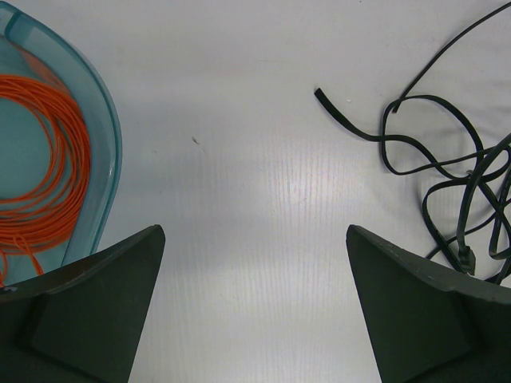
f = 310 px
- To line up with the orange coil near (72, 159), should the gripper head left or head right?
Options: right | left
- left
- is the teal bin near (108, 159) right of the gripper?
Options: No | Yes
- No
